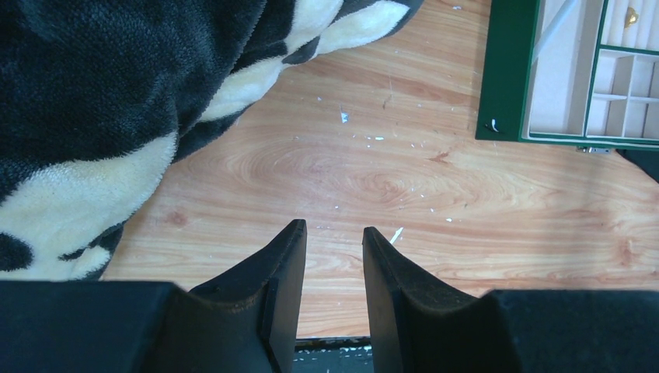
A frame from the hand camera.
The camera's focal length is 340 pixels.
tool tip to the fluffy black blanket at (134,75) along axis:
0.7 inches
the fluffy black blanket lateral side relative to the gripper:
left
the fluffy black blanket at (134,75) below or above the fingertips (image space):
above
